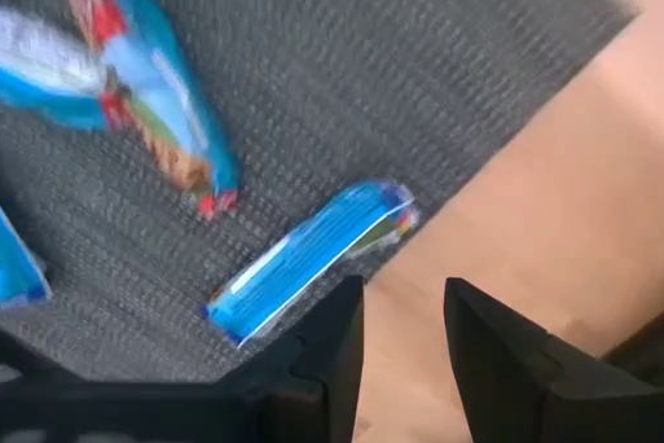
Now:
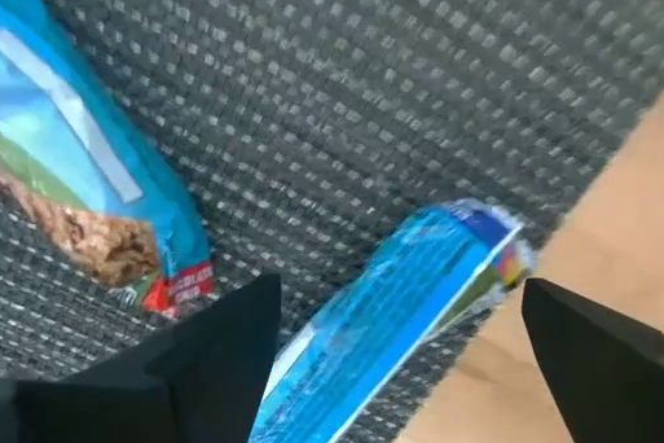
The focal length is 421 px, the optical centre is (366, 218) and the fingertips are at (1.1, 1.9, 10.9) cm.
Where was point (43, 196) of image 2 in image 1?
[159, 138]
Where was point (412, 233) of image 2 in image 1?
[349, 194]
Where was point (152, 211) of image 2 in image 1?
[213, 156]
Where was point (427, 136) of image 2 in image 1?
[374, 139]
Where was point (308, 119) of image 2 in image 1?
[307, 117]
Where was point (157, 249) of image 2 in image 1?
[211, 177]
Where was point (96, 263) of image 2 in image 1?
[182, 178]
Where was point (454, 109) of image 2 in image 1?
[392, 127]
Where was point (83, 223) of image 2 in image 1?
[179, 156]
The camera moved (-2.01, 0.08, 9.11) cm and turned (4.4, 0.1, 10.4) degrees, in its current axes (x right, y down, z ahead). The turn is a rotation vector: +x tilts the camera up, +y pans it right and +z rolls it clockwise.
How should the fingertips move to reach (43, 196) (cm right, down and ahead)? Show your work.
In image 1: (159, 138)
Lens distortion: small
With the camera's turn undone = (159, 138) rotated by (-4.4, -0.1, -10.4) degrees = (152, 209)
Disparity in x = 152 - 43 = 109 px
Pixels from centre = 152 - 366 = -214 px
Depth = (focal length × move right - pixels from centre × move ahead) / disparity = (421 × (-2.01) - (-214) × 9.11) / 109 = (-846.21 - (-1949.54)) / 109 = 1103.33 / 109 = 10.1 cm
Right of the camera ≈ -7.9 cm
Down from the camera ≈ -0.5 cm
From the fingertips = (right, down, depth) - fingertips = (-7.9, -0.5, 10.1) - (1.1, 1.9, 10.9) = (-9.0, -2.4, -0.8) cm
Between the fingers? no
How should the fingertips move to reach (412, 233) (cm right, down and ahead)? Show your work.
In image 1: (349, 194)
Lens distortion: small
With the camera's turn undone = (349, 194) rotated by (-4.4, -0.1, -10.4) degrees = (347, 230)
Disparity in x = 347 - 412 = -65 px
Pixels from centre = 347 - 366 = -19 px
Depth = (focal length × move right - pixels from centre × move ahead) / disparity = (421 × (-2.01) - (-19) × 9.11) / (-65) = (-846.21 - (-173.09)) / (-65) = -673.12 / (-65) = 10.4 cm
Right of the camera = (x - centre x) × depth / focal length = (412 - 366) × 10.4 / 421 = 1.1 cm
Down from the camera = (y - centre y) × depth / focal length = (233 - 218) × 10.4 / 421 = 0.4 cm
From the fingertips = (right, down, depth) - fingertips = (1.1, 0.4, 10.4) - (1.1, 1.9, 10.9) = (0.0, -1.5, -0.5) cm
Between the fingers? maybe
